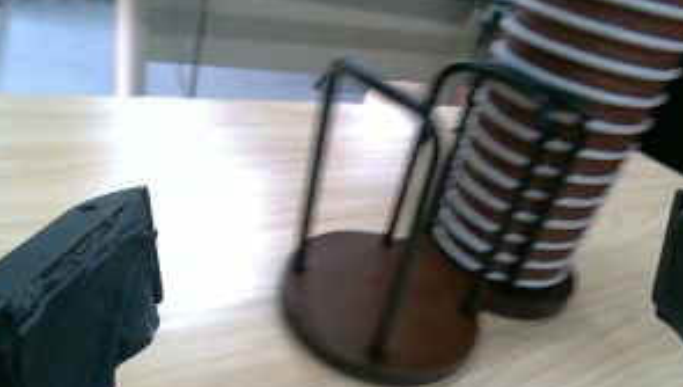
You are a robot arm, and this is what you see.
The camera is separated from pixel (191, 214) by 30.6cm.
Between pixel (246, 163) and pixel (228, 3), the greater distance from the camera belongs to pixel (228, 3).
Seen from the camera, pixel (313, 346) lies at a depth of 22.9cm.
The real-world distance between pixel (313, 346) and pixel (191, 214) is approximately 12.4cm.
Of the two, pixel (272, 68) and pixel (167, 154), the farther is pixel (272, 68).
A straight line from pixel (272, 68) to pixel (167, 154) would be 133.3cm long.
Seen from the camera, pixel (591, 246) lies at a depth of 38.4cm.
